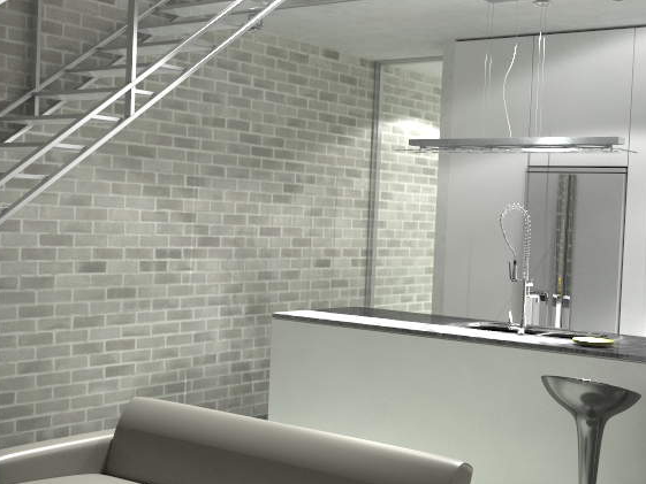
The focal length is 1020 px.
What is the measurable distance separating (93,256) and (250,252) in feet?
4.97

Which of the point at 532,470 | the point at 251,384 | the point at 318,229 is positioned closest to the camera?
the point at 532,470

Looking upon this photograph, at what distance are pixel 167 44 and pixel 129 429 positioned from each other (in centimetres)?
252

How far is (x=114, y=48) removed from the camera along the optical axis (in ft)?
21.2

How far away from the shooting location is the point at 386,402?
5.89m

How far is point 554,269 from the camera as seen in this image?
23.7 ft

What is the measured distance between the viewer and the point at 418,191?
28.8 ft

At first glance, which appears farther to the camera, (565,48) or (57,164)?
(565,48)

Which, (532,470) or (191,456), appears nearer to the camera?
(191,456)

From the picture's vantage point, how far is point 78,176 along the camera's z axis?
6.57m

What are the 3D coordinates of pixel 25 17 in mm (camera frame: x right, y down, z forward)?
(-1781, -1347, 6209)

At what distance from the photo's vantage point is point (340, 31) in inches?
304

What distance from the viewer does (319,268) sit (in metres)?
8.58

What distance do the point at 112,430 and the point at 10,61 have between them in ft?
8.21

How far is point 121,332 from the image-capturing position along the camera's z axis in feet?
22.7

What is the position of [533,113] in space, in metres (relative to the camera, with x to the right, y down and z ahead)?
(1.53, -0.94, 7.40)

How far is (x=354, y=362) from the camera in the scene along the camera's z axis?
6033 millimetres

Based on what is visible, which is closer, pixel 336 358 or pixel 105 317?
pixel 336 358

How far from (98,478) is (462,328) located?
235cm

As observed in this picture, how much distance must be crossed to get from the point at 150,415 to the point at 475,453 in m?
1.86

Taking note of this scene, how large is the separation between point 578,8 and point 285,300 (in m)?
3.26

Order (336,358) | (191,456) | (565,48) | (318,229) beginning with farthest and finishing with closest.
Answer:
1. (318,229)
2. (565,48)
3. (336,358)
4. (191,456)

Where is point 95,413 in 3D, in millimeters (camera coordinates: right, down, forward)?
(-1500, 1130, 6760)
